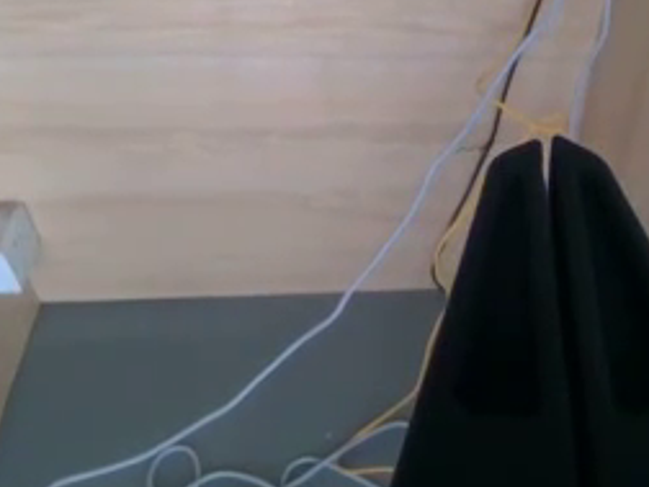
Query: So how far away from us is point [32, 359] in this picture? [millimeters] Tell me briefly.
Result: I'd estimate 1229 millimeters.
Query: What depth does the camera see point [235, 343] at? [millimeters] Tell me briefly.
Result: Looks like 1215 millimeters.
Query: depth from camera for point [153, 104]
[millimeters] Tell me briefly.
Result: Somewhere near 1009 millimeters.
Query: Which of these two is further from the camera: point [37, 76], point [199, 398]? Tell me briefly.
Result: It would be point [199, 398].
